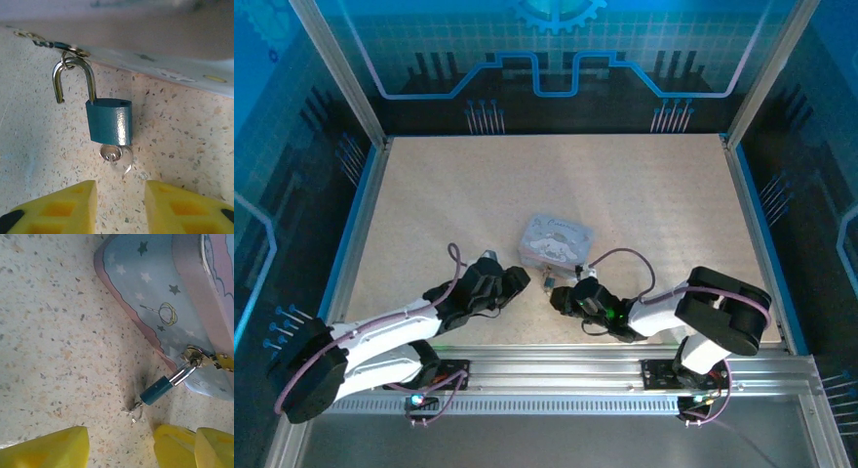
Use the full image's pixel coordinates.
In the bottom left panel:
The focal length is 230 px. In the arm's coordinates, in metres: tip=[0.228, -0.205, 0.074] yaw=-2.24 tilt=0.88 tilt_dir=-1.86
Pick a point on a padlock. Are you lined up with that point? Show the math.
Padlock: at (157, 389)
Spot straight below the gripper: (62, 398)
Offset right in the image ≈ 0.064 m
Offset up in the image ≈ -0.005 m, after correcting for the viewing angle (in raw pixels, the point is above the landing spot)
Image right, in the arm's axes = (cos(yaw), sin(yaw)) = (cos(-2.24), sin(-2.24)) = (-0.620, -0.784)
Image up, in the arm's axes = (-sin(yaw), cos(yaw)) = (0.784, -0.620)
Move = offset right × image right + offset up × image up = 0.064 × (-0.620, -0.784) + (-0.005) × (0.784, -0.620) = (-0.044, -0.047) m
Target = tip + move = (0.228, -0.205) + (-0.044, -0.047) = (0.184, -0.252) m
Distance to move = √((-0.044)² + (-0.047)²) = 0.064 m
Lined up (within 0.02 m)? 0.064 ≥ 0.02, so no
